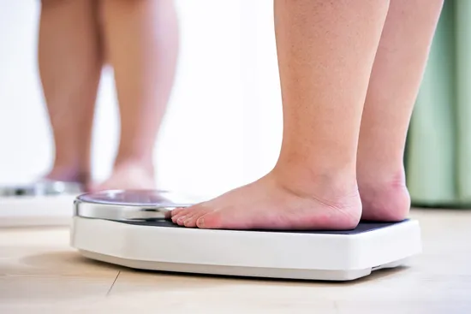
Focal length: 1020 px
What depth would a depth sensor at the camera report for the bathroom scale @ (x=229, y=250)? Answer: ~1.28m
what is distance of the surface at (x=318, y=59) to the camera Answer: ~1.25m
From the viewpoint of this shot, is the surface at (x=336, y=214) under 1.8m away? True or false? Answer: True
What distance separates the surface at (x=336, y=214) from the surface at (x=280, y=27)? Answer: ~0.25m
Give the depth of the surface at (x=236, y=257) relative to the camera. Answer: ~1.27m
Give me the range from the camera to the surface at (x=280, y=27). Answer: ~1.29m
